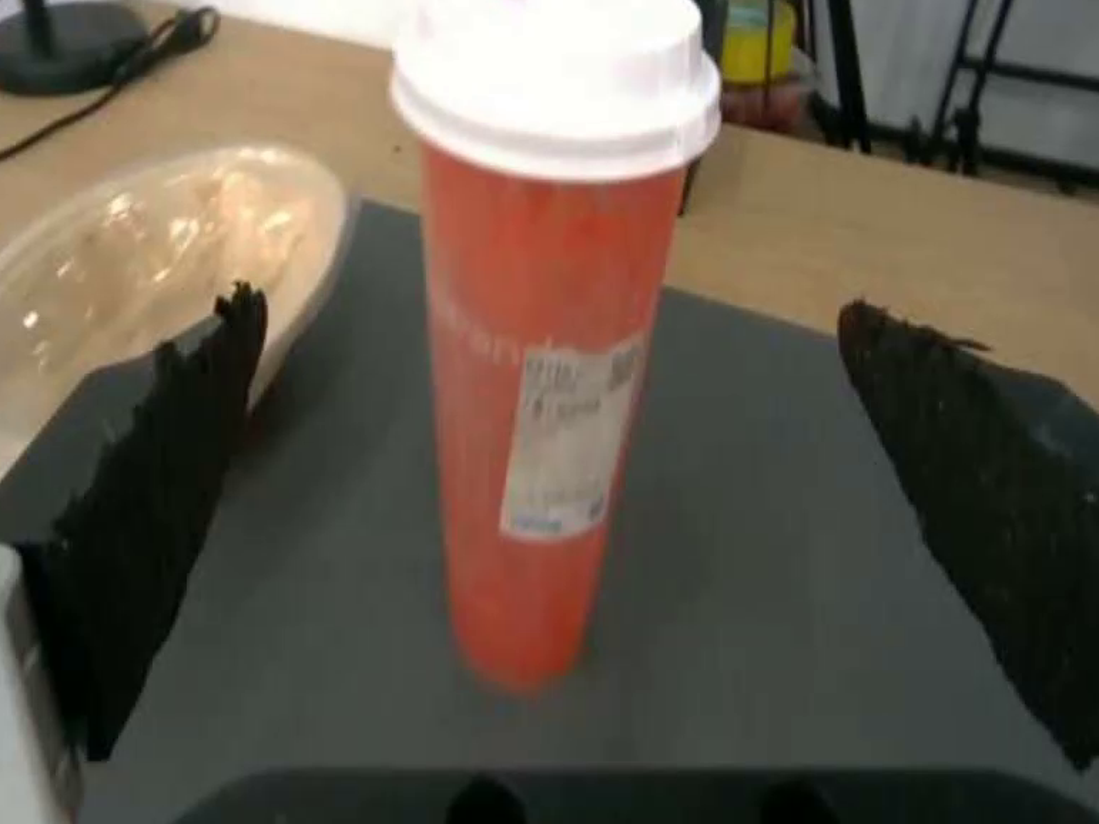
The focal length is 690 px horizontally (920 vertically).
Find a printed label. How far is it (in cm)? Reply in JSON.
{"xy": [573, 392], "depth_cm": 19.4}
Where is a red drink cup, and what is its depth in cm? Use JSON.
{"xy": [563, 111], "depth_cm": 16.1}
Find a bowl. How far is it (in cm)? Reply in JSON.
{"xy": [126, 264], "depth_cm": 36.3}
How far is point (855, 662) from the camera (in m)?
0.277
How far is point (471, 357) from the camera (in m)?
0.198
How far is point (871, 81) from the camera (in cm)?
250.3
